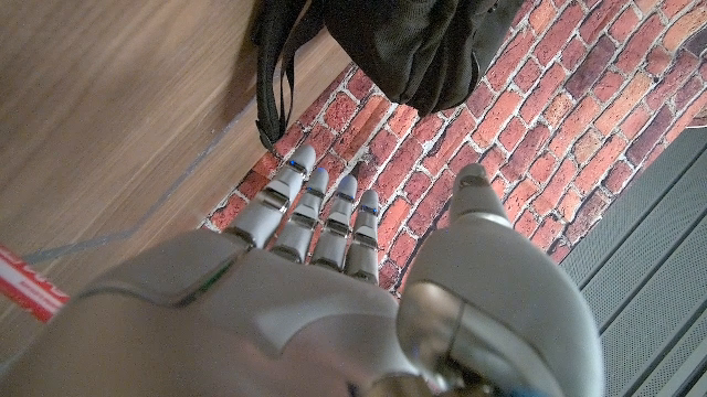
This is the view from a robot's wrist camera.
Operator: I'd like the distance from the camera to pixel x=601, y=154.
Robot: ~0.741 metres
Operator: What distance is pixel x=336, y=61 from the camera at?
Robot: ~0.514 metres
Operator: how far away is pixel x=639, y=192 from the camera in this shot
Robot: ~1.431 metres
